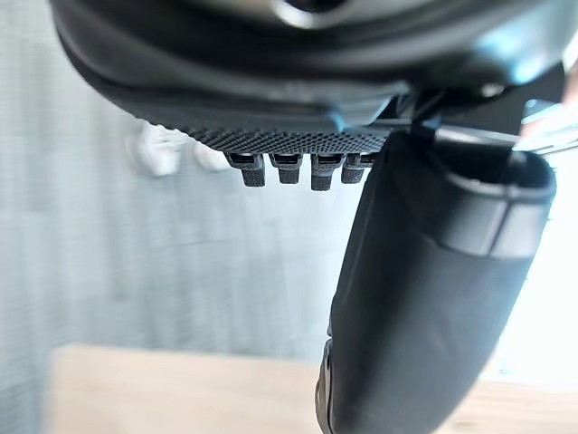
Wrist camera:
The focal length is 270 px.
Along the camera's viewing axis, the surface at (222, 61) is 4.4 centimetres out.
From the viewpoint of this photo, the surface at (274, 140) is 7.8 centimetres away.
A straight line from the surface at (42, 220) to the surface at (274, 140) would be 70.8 centimetres long.
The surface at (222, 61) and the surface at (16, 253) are 71.3 centimetres apart.
